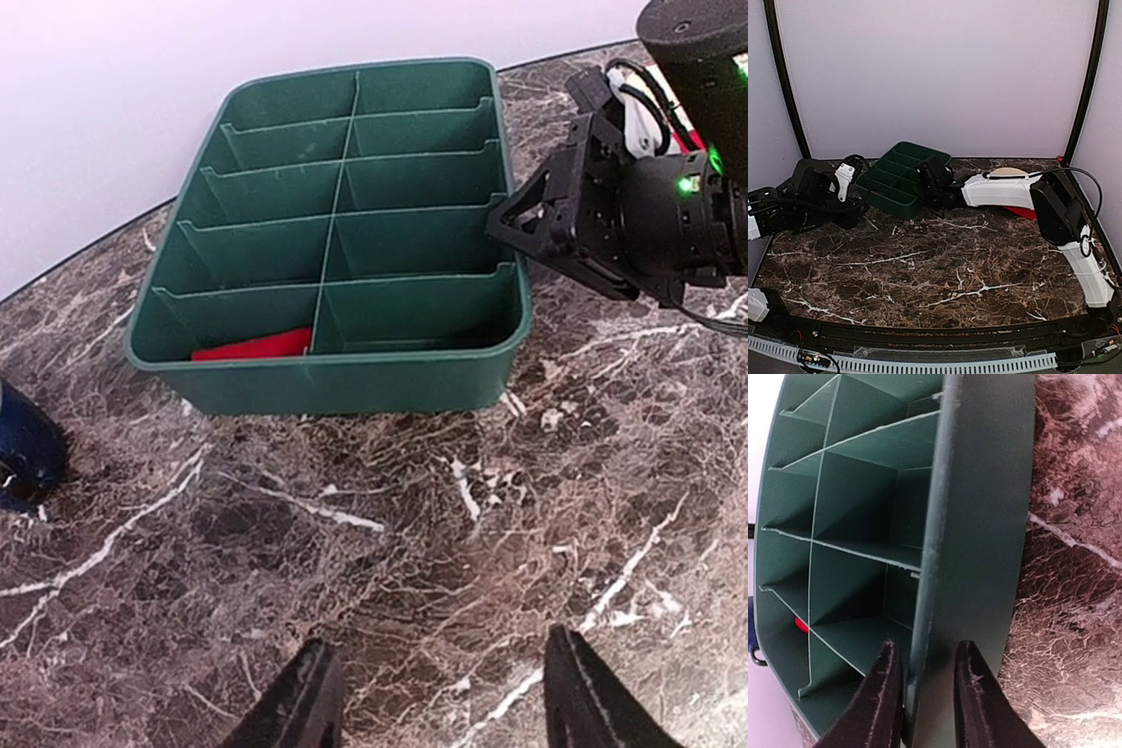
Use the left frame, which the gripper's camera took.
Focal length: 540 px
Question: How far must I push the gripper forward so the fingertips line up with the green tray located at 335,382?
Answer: About 201 mm

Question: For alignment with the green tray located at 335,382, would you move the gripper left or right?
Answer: Left

